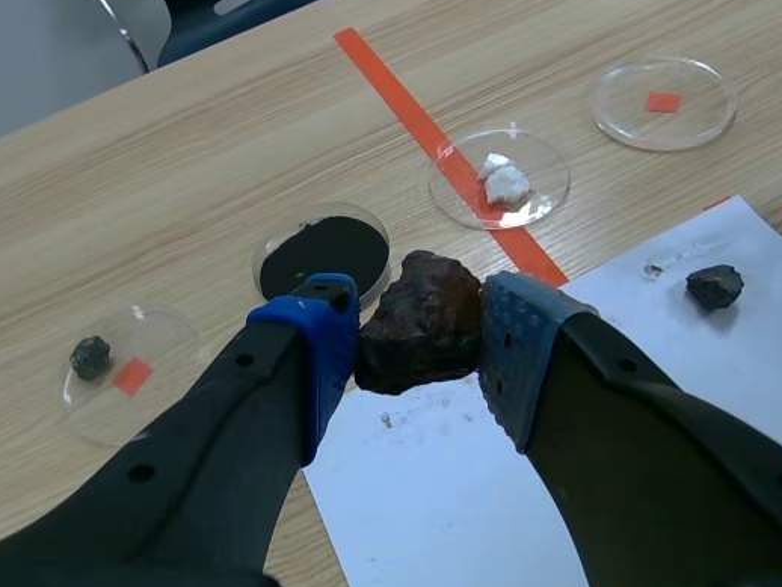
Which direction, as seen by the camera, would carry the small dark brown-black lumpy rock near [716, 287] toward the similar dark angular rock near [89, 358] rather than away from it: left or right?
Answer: left
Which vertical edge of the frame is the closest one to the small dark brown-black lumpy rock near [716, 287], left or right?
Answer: right
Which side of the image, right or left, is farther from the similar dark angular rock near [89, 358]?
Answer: right
